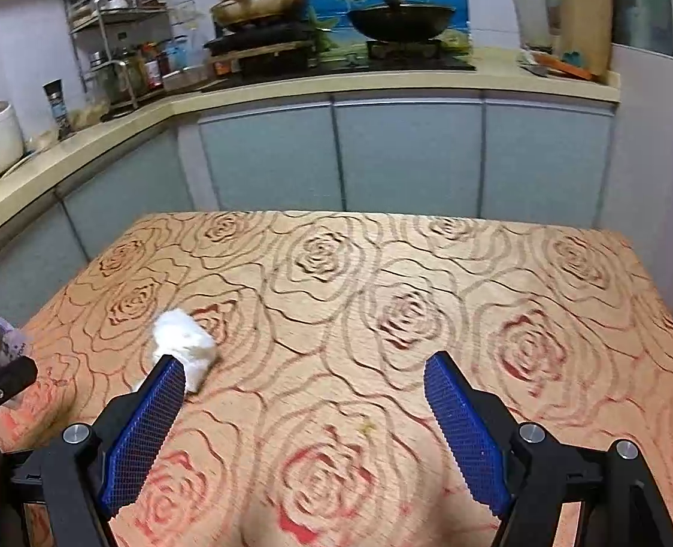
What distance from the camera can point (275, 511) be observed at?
168 mm

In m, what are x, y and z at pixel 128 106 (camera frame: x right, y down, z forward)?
(-0.633, -0.518, 0.921)

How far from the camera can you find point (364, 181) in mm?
915

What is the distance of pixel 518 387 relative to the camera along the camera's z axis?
0.216m

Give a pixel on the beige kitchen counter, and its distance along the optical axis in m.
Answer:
(368,81), 0.770 m

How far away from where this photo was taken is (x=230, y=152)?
914 millimetres

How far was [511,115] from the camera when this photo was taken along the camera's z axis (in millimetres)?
755

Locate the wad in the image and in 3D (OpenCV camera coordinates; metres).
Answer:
(187, 341), at (-0.103, 0.048, 0.240)

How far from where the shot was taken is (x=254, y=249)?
385mm

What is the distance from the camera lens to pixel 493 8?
996 mm

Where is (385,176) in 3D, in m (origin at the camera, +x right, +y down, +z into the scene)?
(0.124, -0.242, 0.898)

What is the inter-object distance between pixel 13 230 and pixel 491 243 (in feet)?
2.239

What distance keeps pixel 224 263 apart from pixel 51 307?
0.724 feet

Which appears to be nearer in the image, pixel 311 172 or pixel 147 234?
pixel 147 234

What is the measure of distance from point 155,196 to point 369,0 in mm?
1007

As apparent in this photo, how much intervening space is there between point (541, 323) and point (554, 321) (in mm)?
12

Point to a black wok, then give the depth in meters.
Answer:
(401, 20), 0.781 meters

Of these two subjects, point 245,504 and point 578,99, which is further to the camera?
point 578,99

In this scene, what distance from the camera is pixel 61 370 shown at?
0.256 m

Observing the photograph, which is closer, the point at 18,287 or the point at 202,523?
the point at 202,523
